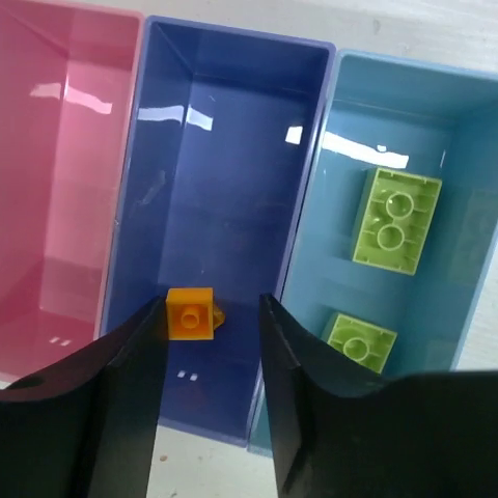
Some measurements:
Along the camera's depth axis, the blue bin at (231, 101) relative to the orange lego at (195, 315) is farther.
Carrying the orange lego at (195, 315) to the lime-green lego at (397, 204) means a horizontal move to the right in the frame.
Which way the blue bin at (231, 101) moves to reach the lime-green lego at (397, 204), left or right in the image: right.
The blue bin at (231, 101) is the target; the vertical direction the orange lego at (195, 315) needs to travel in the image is up.
